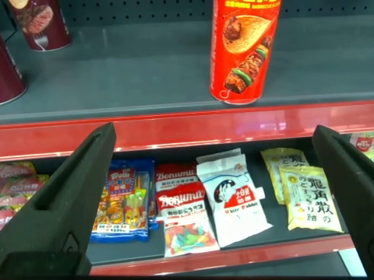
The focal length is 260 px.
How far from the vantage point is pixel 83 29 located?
497mm

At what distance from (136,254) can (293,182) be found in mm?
443

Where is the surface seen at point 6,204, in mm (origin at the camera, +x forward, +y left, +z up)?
(719, 502, -182)

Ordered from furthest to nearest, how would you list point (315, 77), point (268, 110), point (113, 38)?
point (113, 38), point (315, 77), point (268, 110)

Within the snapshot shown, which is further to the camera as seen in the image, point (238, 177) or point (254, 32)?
point (238, 177)

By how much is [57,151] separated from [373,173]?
0.297 m

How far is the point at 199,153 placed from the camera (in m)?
0.741

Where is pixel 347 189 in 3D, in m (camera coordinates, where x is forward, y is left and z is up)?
(0.098, -0.064, -0.020)

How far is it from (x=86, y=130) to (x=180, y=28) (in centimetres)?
30.2

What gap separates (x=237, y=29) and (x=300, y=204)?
0.544 m

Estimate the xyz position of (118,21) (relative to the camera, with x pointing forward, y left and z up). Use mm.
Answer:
(511, 137, 235)

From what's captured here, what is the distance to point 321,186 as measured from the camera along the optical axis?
26.82 inches

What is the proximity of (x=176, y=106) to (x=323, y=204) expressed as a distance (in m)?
0.548

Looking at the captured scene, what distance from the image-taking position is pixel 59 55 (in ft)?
1.345

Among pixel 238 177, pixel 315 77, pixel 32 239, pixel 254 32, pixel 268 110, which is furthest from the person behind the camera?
pixel 238 177

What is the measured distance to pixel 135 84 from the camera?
13.13 inches

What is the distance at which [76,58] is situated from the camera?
402mm

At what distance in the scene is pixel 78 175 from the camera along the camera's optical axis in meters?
0.095

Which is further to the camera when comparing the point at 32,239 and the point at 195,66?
the point at 195,66

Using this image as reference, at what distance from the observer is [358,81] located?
1.098ft

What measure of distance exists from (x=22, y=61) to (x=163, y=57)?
21.4cm

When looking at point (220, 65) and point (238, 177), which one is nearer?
point (220, 65)

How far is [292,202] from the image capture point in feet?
2.114
